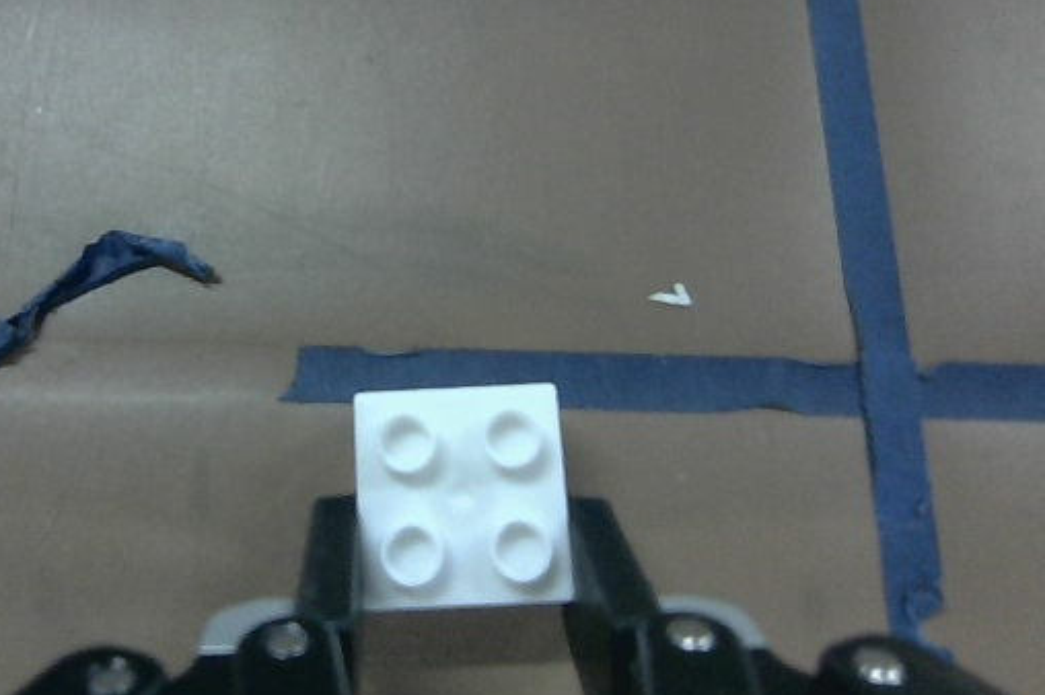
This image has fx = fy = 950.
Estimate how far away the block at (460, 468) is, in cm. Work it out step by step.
Actual span ≈ 3.1 cm
Edge pixels: (456, 390), (468, 605)
Span in the image = √((468 - 456)² + (605 - 390)²) = 215 px
Depth = focal length · actual span / span in the image = 950 · 3.1 / 215 = 13.7 cm
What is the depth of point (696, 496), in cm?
16.1
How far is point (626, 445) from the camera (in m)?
0.164
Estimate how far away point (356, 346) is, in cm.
17.1
